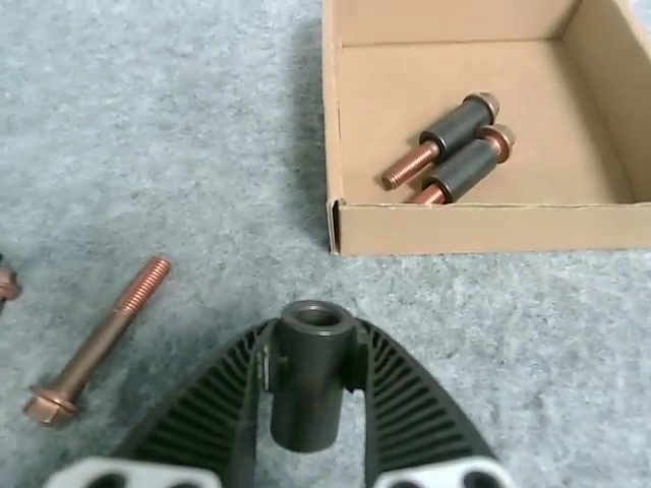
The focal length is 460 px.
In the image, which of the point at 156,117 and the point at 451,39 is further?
the point at 451,39

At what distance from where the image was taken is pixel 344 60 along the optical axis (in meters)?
0.269

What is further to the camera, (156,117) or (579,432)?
(156,117)

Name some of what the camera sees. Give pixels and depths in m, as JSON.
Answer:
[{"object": "black sleeve", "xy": [305, 403], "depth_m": 0.120}, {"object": "cardboard box", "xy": [489, 226], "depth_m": 0.182}]

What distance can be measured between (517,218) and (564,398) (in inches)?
2.69

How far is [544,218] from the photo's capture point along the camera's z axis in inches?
6.99

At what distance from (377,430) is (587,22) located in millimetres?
265

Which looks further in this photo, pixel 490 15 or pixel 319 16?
pixel 319 16

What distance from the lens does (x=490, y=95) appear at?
9.07 inches

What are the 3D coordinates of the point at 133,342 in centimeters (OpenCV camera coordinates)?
(-7.9, 3.8, 18.0)

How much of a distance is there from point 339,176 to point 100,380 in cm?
11.8

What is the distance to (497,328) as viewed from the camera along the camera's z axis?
183 millimetres

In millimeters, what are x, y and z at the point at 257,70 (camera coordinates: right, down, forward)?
(-46, -102, 269)

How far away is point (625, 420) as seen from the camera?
164mm

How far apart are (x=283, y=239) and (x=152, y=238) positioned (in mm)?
59

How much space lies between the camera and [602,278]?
0.640ft

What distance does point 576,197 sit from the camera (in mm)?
215

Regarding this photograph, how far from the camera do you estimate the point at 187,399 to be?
9.0cm
